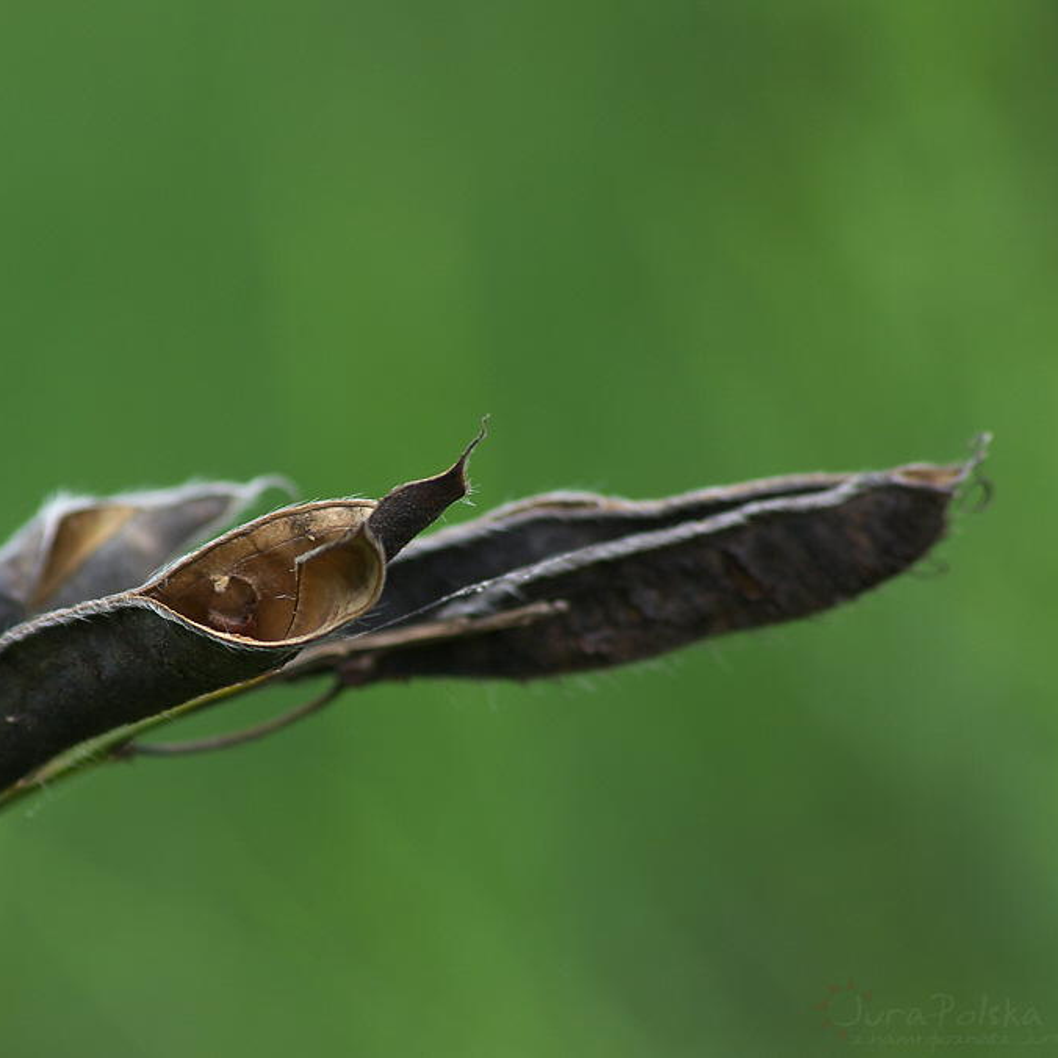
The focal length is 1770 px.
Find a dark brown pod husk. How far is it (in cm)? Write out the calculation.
Location: (639, 573)
Edge pixels: (287, 672), (968, 479)
Size in pixels = √((968 − 287)² + (672 − 479)²) = 708 px
Real size ≈ 3.8 cm
Distance from the camera = focal length × real size ÷ size in pixels = 1770 × 3.8 ÷ 708 = 9.5 cm
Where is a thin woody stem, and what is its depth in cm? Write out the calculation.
Location: (238, 734)
Edge pixels: (129, 753), (343, 689)
Size in pixels = √((343 − 129)² + (753 − 689)²) = 223 px
Real size ≈ 1.3 cm
Distance from the camera = focal length × real size ÷ size in pixels = 1770 × 1.3 ÷ 223 = 10.3 cm
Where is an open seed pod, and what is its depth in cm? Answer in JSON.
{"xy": [166, 636], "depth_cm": 8.0}
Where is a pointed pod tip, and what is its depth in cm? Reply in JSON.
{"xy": [420, 503], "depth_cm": 7.5}
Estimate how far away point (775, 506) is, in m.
0.091
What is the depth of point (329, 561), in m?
0.078
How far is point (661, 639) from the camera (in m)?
0.096
